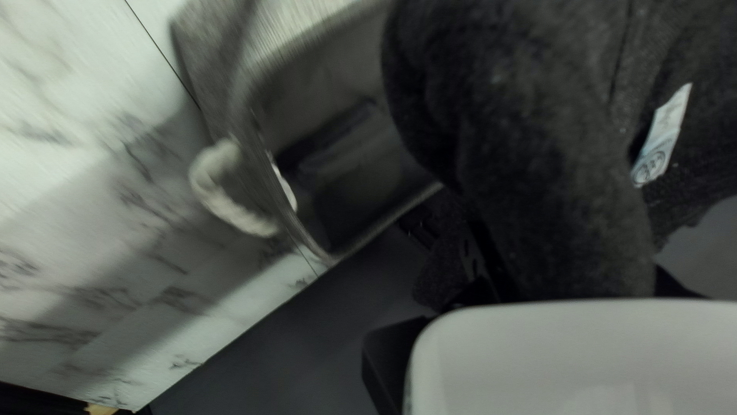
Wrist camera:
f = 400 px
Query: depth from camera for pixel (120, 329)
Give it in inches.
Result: 15.7in.
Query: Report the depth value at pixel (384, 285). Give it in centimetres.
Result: 53.9cm.
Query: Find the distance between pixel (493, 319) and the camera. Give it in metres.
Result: 0.077m.
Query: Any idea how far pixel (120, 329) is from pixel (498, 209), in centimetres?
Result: 42.3cm.
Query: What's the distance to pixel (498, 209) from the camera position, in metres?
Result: 0.090m.
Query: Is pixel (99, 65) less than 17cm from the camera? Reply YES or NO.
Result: NO.
